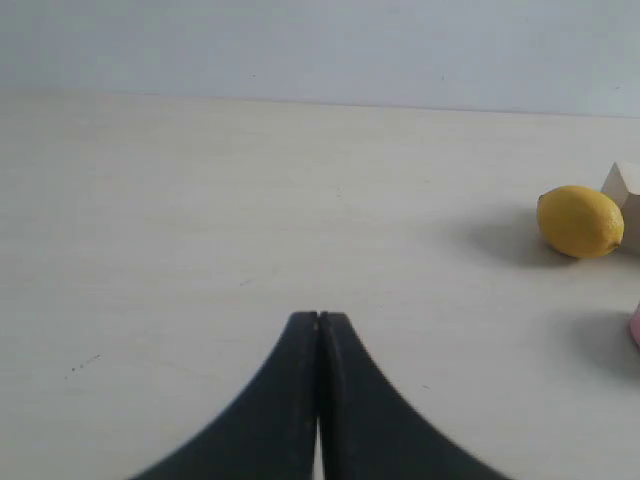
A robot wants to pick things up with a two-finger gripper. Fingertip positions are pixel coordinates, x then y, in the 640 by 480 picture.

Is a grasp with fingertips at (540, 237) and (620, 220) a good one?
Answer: No

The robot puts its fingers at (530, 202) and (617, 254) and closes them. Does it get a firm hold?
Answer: Yes

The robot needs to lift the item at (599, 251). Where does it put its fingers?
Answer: [[523, 209], [630, 248]]

